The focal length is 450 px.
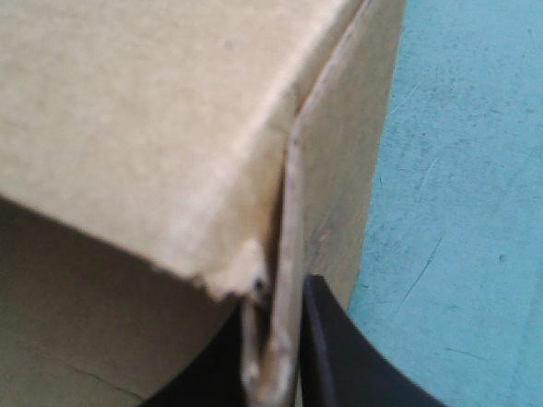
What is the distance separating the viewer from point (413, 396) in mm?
69

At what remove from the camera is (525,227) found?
9.82 inches

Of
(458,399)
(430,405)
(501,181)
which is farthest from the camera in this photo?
(501,181)

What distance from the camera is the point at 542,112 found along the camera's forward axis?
281mm

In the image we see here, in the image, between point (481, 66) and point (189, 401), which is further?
point (481, 66)

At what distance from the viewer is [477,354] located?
0.732ft

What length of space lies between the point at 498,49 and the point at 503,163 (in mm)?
92

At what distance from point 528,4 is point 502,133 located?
0.118 metres

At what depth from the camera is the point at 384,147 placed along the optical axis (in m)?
0.280

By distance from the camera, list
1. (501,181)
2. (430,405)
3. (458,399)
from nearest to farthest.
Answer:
(430,405)
(458,399)
(501,181)

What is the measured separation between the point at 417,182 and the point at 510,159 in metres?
0.057

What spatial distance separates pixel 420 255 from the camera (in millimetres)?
248

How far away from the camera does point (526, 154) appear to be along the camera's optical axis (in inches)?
10.59

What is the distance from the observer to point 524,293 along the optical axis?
0.234 meters

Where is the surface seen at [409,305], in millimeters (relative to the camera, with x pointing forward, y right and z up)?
(236, 71, -53)

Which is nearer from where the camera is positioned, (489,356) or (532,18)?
(489,356)

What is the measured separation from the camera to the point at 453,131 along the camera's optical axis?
0.280 m

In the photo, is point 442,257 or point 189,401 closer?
point 189,401

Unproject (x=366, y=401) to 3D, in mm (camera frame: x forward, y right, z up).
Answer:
(67, 14, -29)

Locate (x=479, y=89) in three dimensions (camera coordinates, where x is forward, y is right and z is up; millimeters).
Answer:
(293, 135, 74)

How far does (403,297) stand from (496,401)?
61mm

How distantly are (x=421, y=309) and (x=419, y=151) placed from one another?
96 millimetres

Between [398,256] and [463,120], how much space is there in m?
0.102
